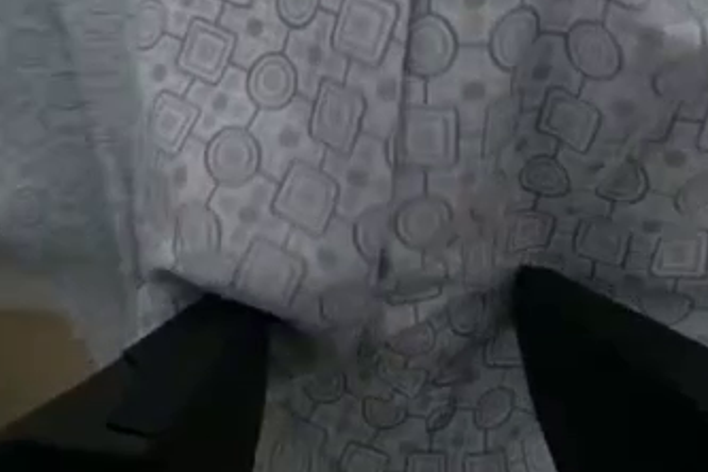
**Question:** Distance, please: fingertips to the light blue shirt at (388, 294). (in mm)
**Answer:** I'd put it at 14 millimeters.

